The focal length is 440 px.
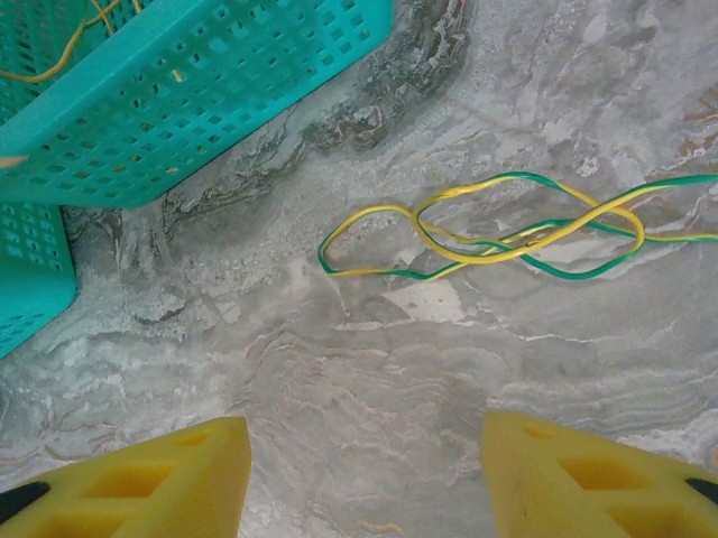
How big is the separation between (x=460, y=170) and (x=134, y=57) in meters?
0.138

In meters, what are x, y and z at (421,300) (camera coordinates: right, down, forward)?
(0.028, 0.014, 0.199)

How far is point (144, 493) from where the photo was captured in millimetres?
74

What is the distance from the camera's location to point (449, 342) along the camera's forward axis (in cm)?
19.1

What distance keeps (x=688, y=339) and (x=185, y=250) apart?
24.9 cm

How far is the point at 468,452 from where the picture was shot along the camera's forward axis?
179 millimetres

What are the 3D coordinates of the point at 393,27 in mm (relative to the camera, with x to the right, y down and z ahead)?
(18, -130, 233)

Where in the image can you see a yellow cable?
[494,239]

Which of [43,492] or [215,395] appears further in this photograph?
[215,395]

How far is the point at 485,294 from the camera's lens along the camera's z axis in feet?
0.620

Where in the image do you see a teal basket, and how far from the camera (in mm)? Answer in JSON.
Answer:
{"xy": [224, 90], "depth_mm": 201}

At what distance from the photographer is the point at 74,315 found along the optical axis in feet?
0.947

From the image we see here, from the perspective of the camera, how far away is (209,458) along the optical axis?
7.3 centimetres

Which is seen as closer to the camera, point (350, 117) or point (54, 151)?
point (54, 151)

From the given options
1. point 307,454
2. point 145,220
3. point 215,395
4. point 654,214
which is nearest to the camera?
point 654,214

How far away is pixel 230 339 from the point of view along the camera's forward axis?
0.236m

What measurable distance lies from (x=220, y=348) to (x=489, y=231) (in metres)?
0.152

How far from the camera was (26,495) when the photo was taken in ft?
0.204

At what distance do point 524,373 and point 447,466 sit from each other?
0.050m
